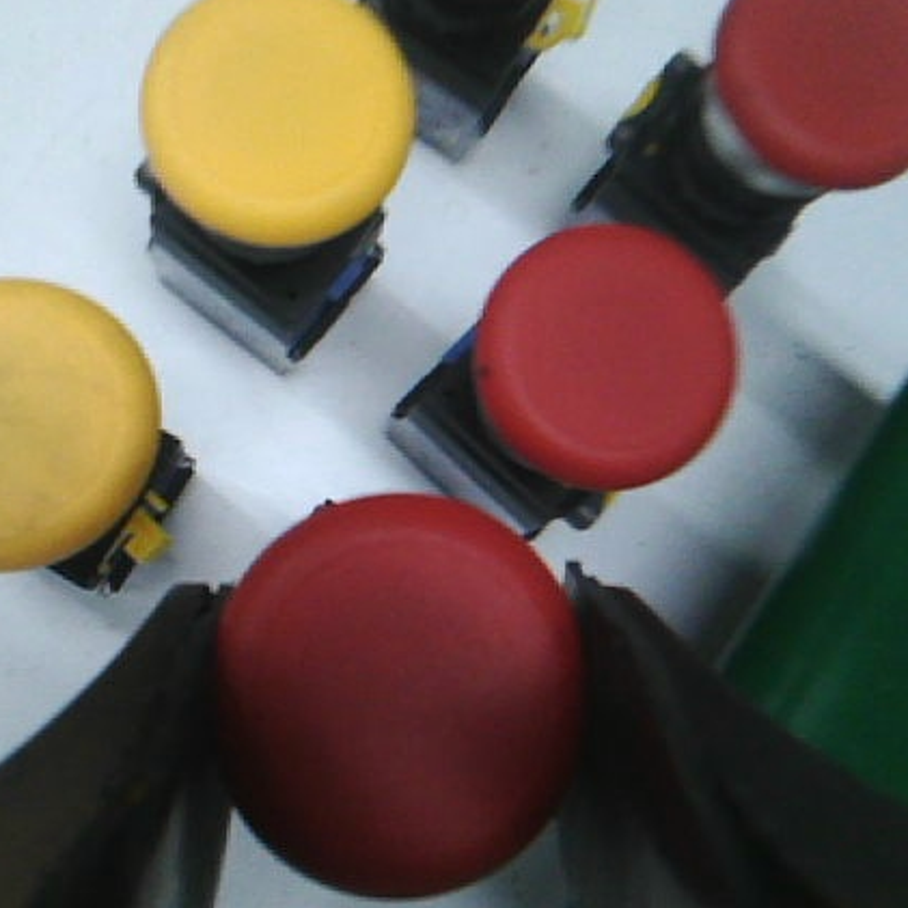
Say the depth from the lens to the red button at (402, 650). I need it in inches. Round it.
4 inches
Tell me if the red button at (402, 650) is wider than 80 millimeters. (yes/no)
no
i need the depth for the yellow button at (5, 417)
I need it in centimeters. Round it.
13 centimeters
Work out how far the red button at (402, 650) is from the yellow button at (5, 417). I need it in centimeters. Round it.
6 centimeters
